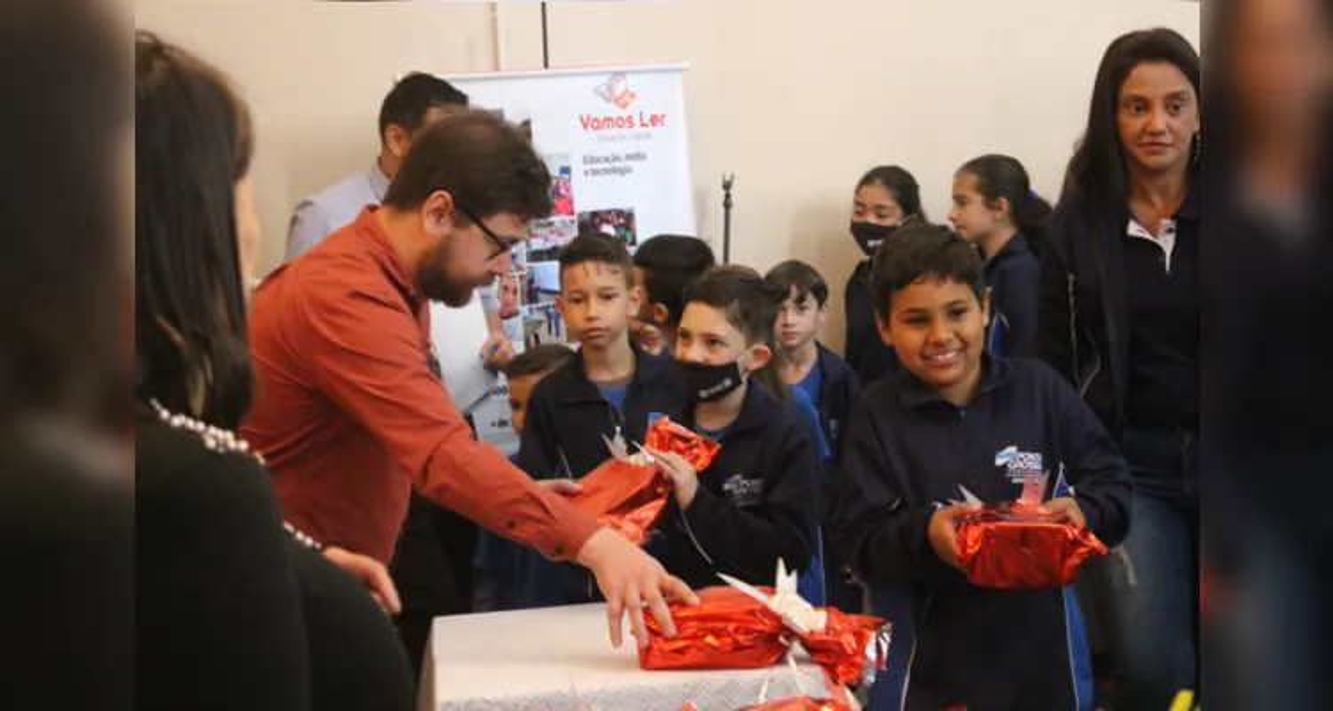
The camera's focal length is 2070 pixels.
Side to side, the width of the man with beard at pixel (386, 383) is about 0.42 m.
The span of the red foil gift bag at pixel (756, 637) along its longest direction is 0.27 m.
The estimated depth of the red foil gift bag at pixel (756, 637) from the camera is 2.47 m.
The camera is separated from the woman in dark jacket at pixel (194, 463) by 2.08 m.
